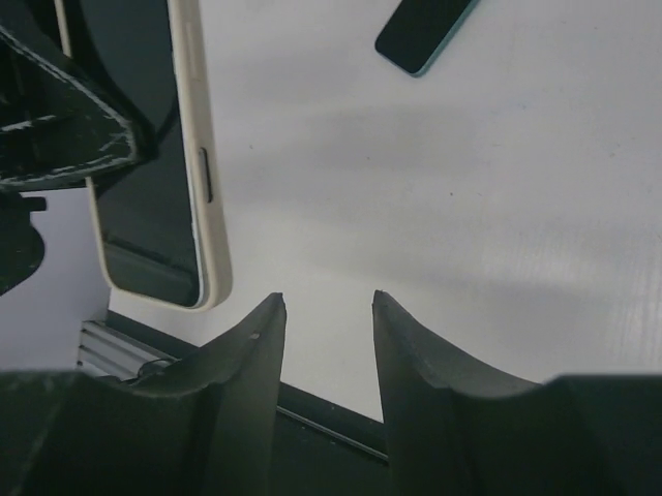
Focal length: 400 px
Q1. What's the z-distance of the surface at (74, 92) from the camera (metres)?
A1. 0.156

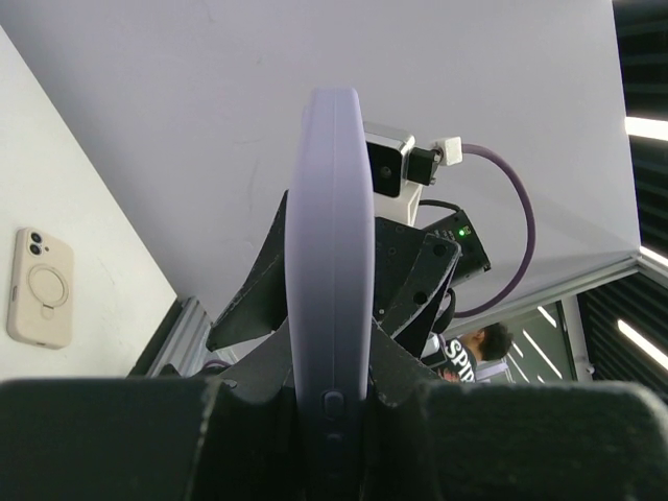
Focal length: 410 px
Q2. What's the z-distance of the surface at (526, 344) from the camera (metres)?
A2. 4.174

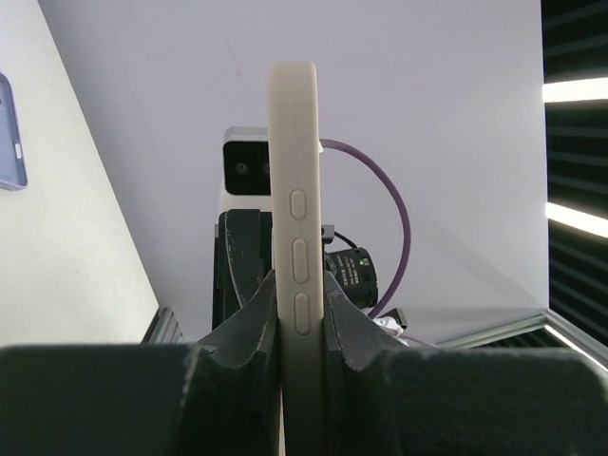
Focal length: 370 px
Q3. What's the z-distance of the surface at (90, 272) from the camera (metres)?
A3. 0.554

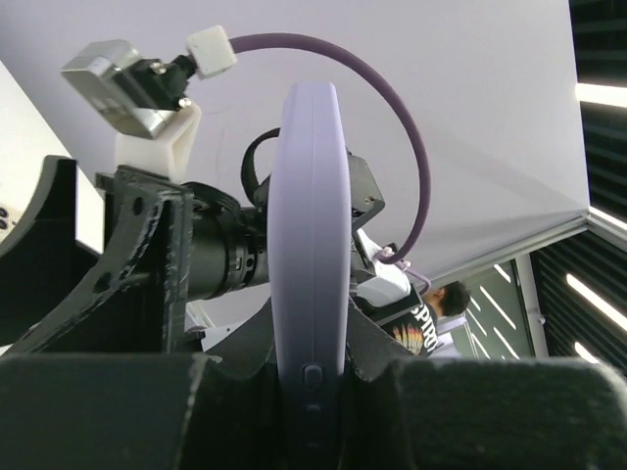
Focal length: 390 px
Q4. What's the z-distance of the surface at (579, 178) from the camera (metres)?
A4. 0.832

